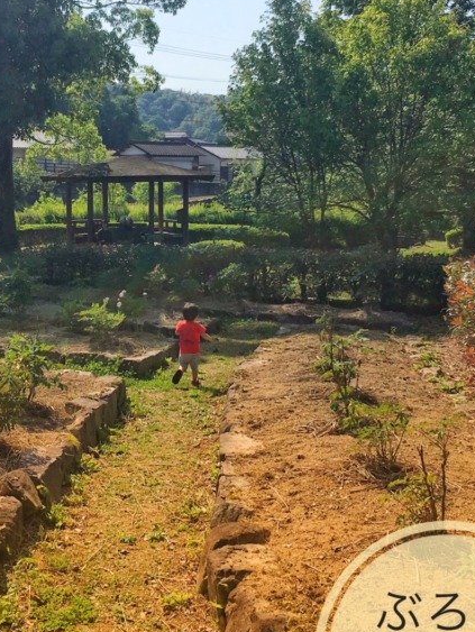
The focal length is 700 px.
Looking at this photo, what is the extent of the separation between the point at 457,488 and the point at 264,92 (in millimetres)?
11388

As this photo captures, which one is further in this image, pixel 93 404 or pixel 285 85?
pixel 285 85

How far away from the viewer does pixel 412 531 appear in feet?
11.3

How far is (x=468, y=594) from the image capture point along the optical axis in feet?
9.73

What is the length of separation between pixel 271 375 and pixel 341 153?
27.4ft

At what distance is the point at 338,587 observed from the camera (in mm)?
3179

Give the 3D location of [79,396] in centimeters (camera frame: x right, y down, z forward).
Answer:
(-149, 76, 658)

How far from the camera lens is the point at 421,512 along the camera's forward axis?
3673mm

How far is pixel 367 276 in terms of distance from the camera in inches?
498

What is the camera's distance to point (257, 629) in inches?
121

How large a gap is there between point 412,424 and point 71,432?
103 inches

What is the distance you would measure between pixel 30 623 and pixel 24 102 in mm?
12372

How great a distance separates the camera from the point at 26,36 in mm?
13815

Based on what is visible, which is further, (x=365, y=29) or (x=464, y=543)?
(x=365, y=29)

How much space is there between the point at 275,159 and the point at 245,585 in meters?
12.5

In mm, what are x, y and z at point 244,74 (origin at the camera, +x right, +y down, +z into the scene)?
(143, -5070, 14508)

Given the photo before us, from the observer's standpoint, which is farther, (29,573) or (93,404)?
(93,404)

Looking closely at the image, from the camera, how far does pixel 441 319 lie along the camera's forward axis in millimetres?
11948

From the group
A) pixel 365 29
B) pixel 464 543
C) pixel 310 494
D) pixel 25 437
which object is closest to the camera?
pixel 464 543

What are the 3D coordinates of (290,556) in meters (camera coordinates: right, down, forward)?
(0.25, 1.16, 3.58)

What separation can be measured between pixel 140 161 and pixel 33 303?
6964mm

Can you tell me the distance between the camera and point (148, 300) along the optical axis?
1269cm

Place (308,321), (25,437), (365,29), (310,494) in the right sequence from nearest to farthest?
(310,494) < (25,437) < (308,321) < (365,29)
